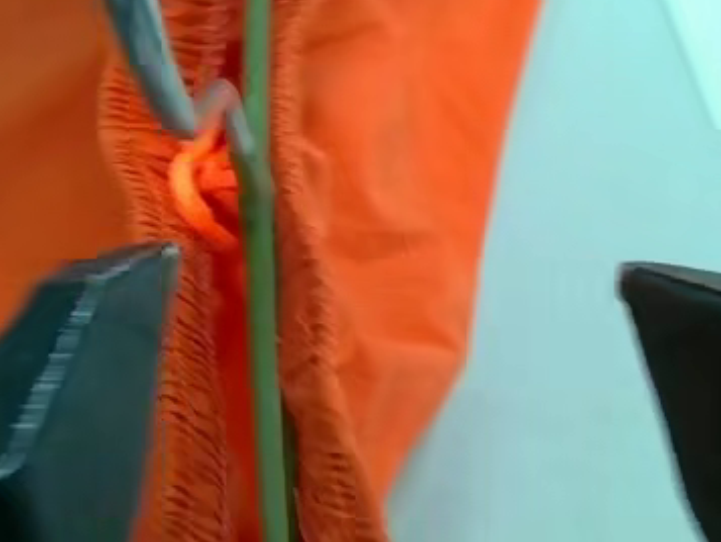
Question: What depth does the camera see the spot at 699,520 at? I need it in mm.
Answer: Roughly 85mm

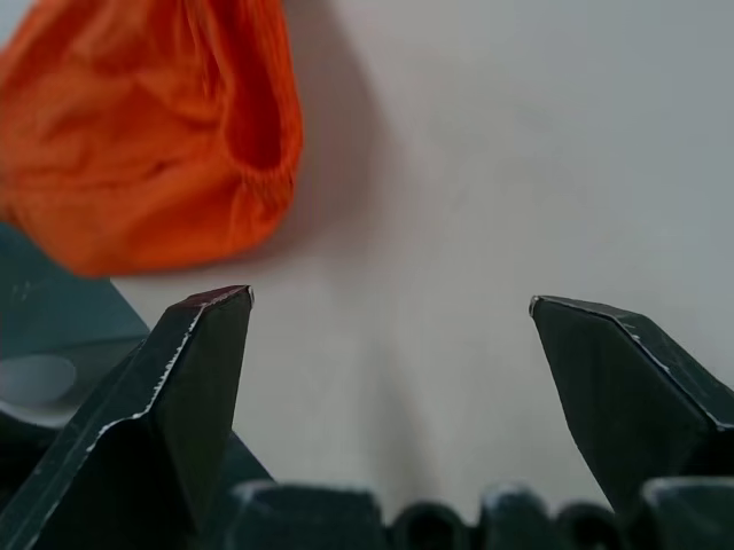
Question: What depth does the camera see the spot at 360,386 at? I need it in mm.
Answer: Roughly 168mm

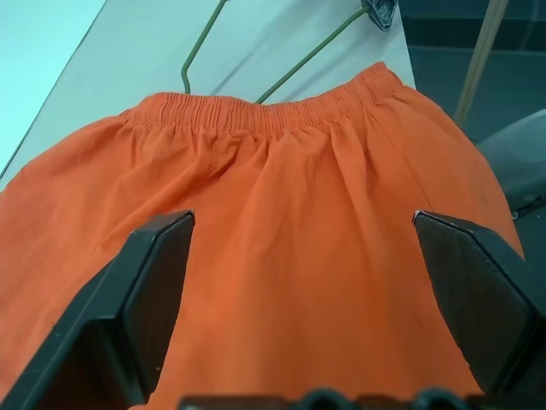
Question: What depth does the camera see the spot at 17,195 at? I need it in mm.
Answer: Roughly 223mm

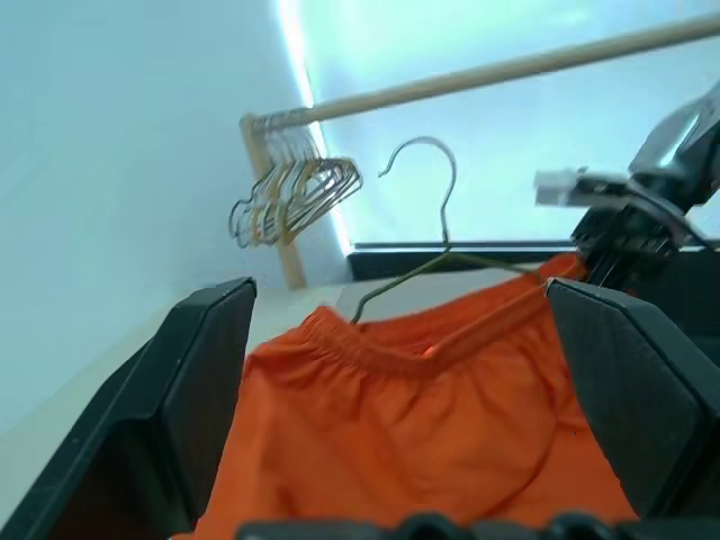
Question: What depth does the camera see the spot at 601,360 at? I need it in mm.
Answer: Roughly 85mm

